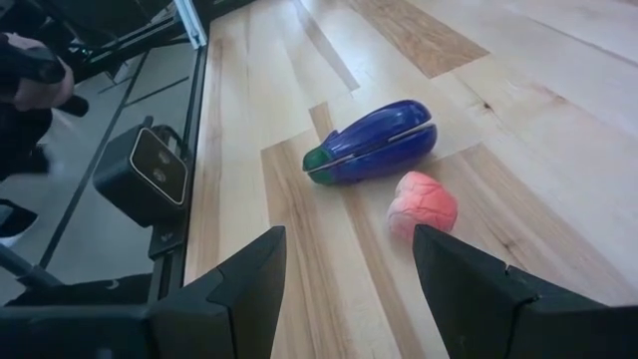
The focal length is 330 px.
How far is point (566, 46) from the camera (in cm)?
20.3
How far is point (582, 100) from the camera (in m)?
0.170
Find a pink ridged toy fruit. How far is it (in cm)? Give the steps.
Location: (424, 203)
Edge pixels: (407, 240), (437, 182)
Size in pixels = sqrt((437 - 407)^2 + (240 - 182)^2) = 65 px
True size: about 2.8 cm
Distance = focal length * true size / size in pixels = 330 * 2.8 / 65 = 14.2 cm
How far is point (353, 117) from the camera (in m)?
0.226
